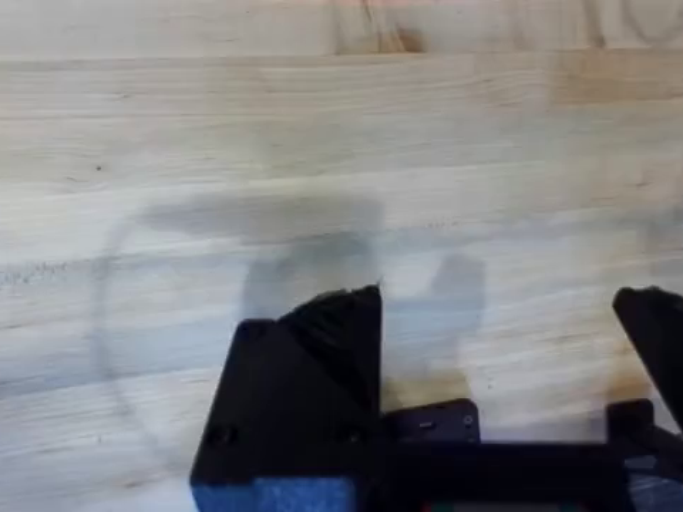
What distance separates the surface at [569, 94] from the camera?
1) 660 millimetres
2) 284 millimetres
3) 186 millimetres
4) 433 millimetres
4
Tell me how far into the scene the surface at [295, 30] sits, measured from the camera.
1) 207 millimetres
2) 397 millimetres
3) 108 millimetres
2
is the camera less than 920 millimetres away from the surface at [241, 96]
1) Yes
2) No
1
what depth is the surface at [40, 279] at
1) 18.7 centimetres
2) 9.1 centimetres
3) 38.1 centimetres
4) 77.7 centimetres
3
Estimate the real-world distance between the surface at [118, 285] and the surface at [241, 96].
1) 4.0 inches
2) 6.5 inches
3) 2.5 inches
2
